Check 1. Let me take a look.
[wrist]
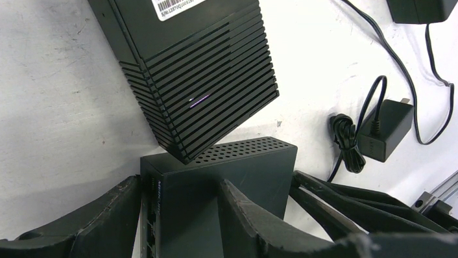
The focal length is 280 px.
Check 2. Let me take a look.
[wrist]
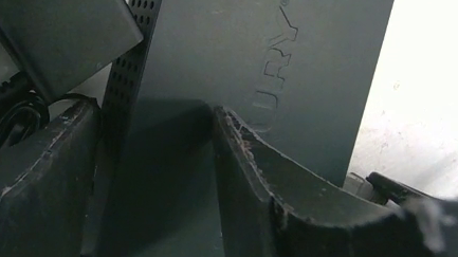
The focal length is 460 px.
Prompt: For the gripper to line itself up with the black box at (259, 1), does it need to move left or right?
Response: right

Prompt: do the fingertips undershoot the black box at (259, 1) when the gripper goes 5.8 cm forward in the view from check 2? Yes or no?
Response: no

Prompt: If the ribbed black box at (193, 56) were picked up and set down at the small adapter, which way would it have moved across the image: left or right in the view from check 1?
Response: right

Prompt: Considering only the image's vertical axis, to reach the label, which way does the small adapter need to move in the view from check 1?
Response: up

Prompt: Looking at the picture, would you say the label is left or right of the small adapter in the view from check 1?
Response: left

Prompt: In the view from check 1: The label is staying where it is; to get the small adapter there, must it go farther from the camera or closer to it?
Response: closer

